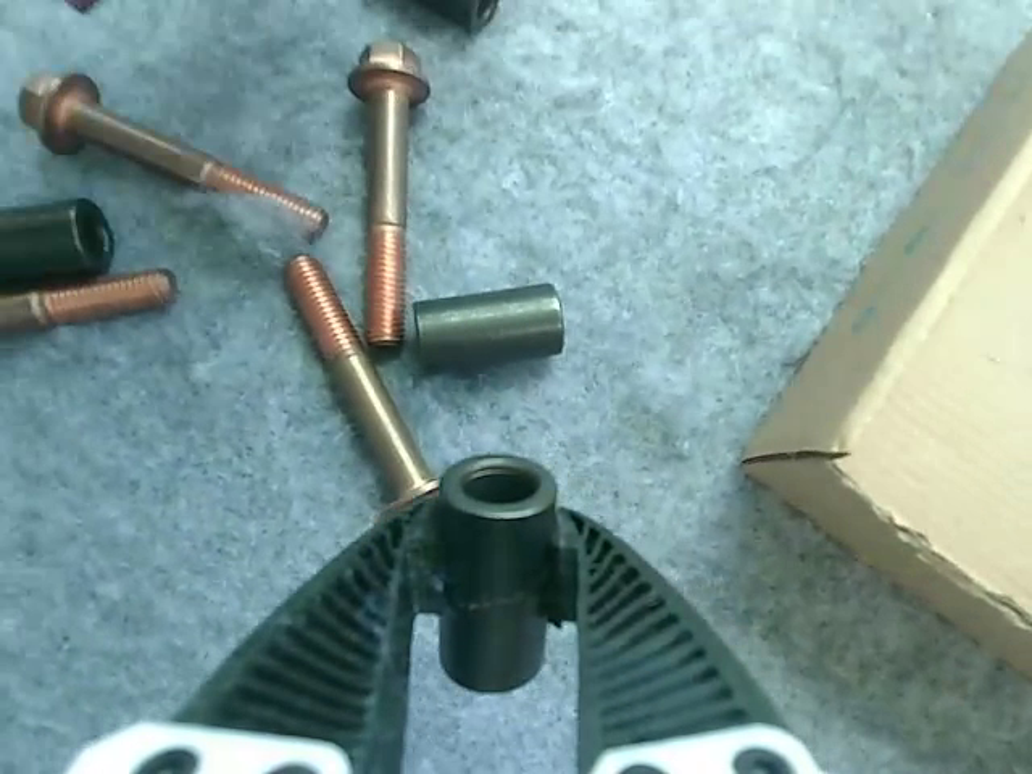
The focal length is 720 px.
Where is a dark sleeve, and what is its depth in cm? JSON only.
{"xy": [492, 571], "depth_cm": 10.7}
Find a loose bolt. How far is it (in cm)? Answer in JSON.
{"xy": [347, 371], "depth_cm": 17.3}
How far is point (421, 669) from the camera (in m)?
0.17
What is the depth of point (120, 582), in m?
0.17
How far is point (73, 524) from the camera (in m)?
0.17
